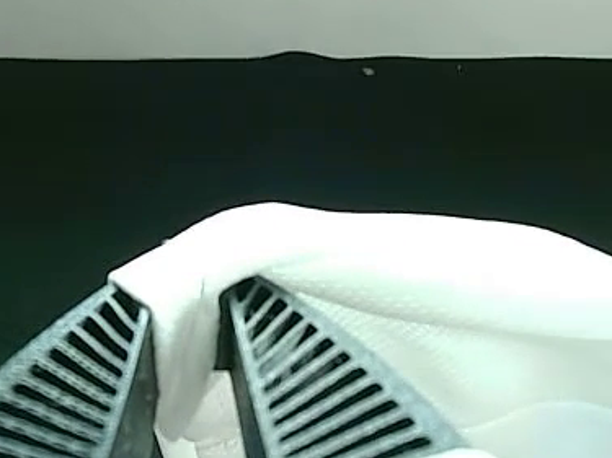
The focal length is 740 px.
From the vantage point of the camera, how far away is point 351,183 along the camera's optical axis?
0.57 metres

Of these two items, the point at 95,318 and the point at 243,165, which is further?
the point at 243,165

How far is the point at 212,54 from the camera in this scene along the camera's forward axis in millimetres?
665

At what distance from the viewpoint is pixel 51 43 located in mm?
678

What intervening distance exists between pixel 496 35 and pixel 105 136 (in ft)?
1.12

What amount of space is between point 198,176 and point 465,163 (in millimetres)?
208

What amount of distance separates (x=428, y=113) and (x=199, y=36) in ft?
0.70

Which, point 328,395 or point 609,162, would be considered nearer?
point 328,395

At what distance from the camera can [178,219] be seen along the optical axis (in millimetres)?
547

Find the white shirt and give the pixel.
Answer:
(485, 330)

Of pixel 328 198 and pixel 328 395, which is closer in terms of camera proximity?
pixel 328 395

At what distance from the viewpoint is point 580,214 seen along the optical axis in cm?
54.1

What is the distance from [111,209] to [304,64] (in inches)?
9.47

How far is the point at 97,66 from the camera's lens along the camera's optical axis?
2.310 feet

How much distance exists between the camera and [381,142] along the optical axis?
0.60m

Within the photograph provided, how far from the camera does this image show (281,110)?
636 millimetres

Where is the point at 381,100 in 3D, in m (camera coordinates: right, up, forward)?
(0.065, 0.112, 0.641)

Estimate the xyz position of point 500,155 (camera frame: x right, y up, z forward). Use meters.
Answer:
(0.150, 0.058, 0.586)
